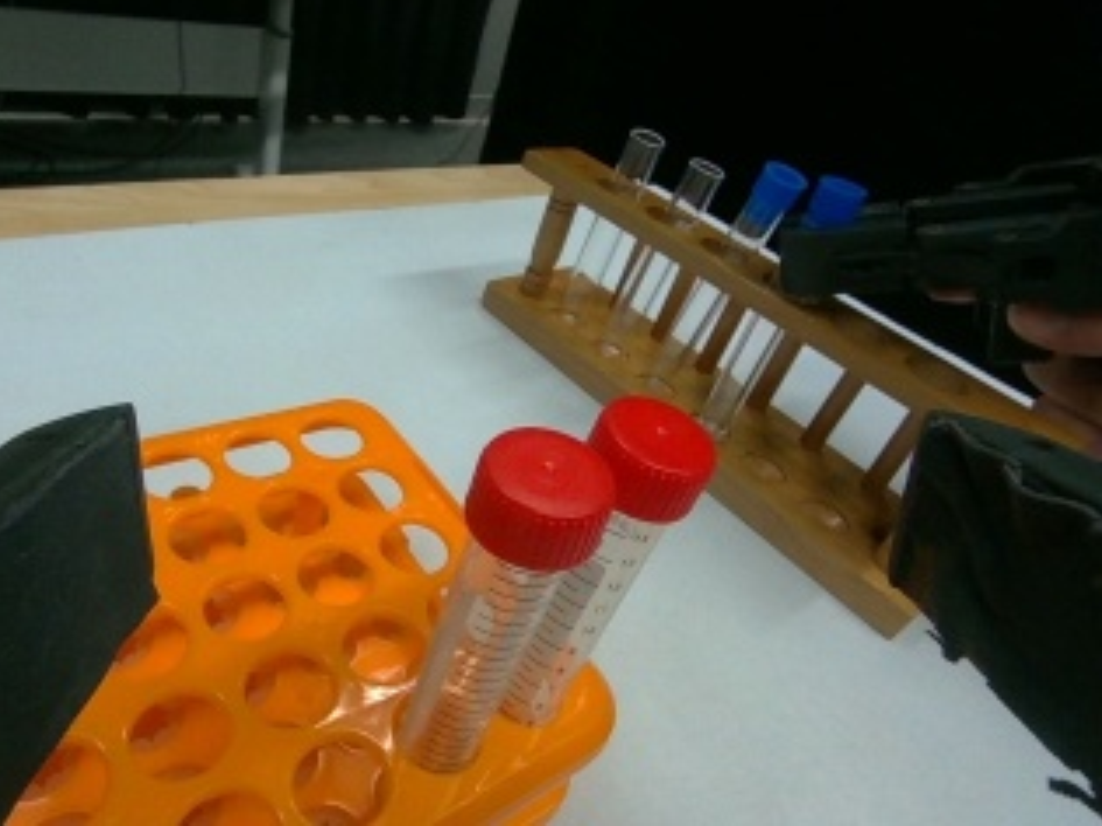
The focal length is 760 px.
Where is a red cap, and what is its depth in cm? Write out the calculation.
Location: (537, 505)
Opposite edges: (473, 476), (605, 521)
Span in the image = sqrt((605 - 473)^2 + (521 - 476)^2) = 139 px
Physical span: about 2.0 cm
Depth = focal length * physical span / span in the image = 760 * 2.0 / 139 = 10.9 cm
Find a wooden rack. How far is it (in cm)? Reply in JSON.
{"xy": [816, 502], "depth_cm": 30.8}
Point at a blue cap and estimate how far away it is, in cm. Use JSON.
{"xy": [837, 201], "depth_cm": 26.3}
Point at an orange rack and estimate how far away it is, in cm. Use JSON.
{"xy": [229, 733], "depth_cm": 14.5}
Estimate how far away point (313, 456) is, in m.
0.210
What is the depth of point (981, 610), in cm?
7.3
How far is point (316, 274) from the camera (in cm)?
39.2
